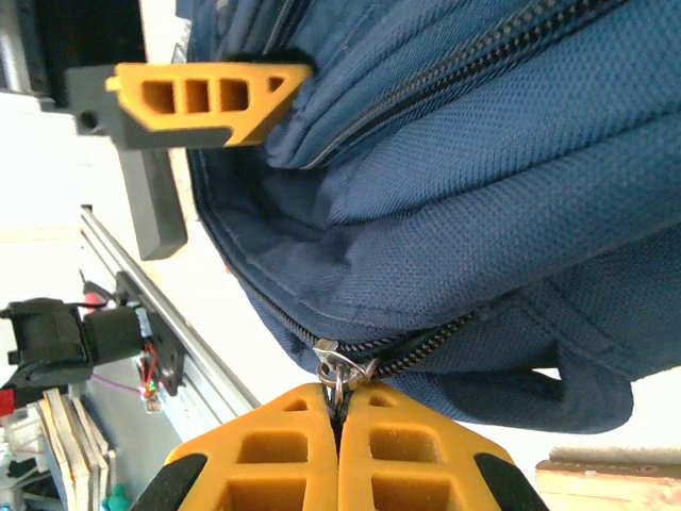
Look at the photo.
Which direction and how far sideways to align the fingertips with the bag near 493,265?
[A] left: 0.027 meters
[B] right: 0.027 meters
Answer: B
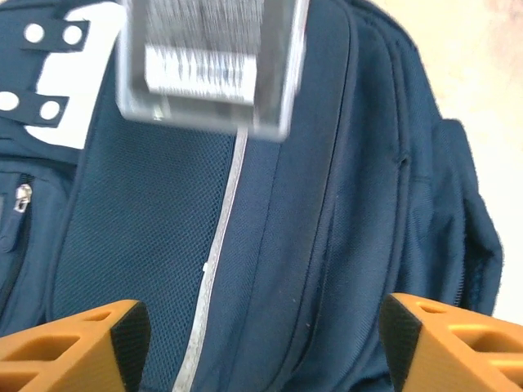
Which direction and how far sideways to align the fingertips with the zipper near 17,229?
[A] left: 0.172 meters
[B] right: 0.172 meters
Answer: A
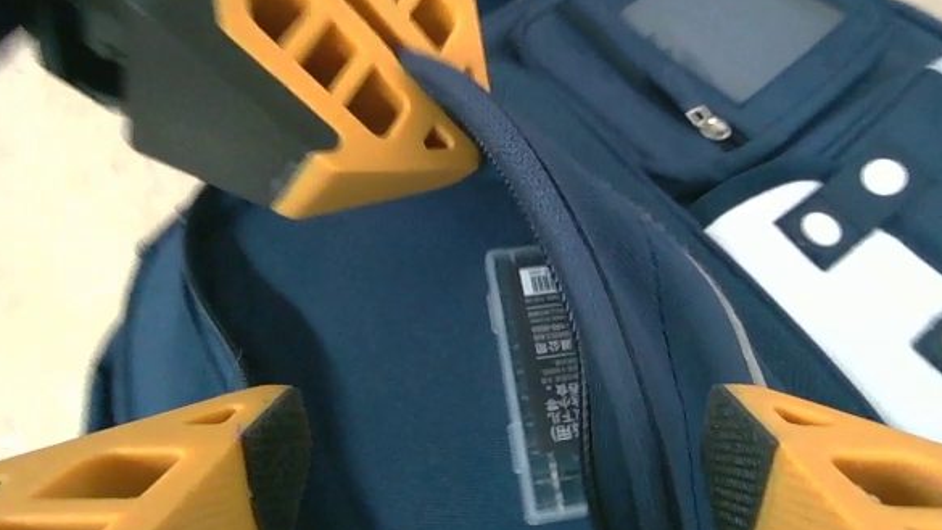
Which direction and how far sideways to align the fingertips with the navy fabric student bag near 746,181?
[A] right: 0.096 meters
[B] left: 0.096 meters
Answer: A
